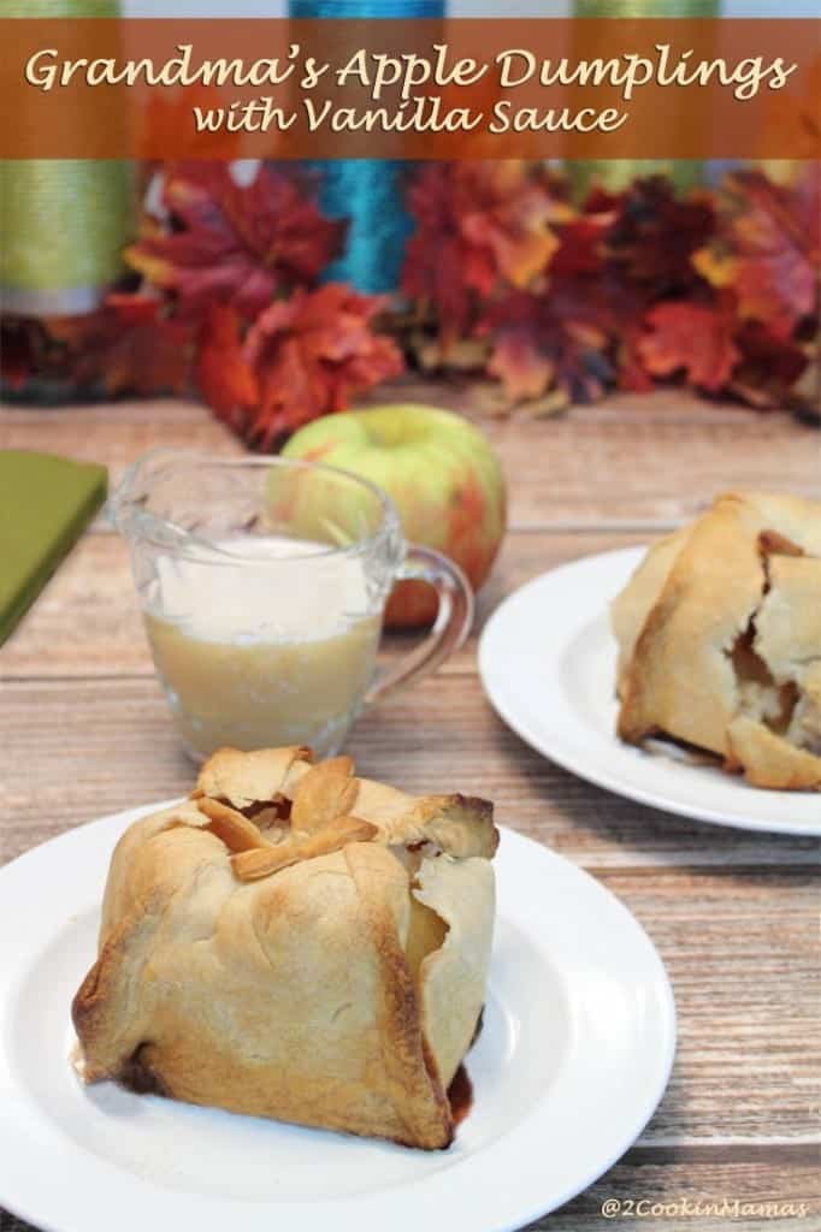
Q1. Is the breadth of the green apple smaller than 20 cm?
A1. Yes.

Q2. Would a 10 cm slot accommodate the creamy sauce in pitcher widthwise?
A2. Yes.

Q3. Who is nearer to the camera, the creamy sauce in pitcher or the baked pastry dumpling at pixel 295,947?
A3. The baked pastry dumpling.

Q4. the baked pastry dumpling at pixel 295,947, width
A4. 9.4 cm.

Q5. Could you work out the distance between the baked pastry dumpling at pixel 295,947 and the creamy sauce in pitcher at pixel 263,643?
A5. 16.6 cm.

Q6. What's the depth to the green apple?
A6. 84.0 cm.

